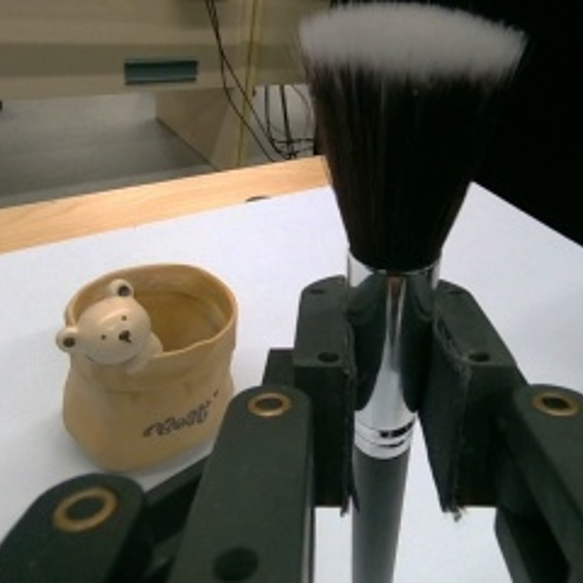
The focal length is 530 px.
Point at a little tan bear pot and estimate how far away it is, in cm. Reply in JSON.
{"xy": [151, 365], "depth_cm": 22.5}
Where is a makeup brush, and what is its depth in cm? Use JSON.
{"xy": [385, 365], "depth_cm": 8.8}
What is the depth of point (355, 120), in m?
0.069
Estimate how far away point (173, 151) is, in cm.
191.1
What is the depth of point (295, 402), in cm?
7.0
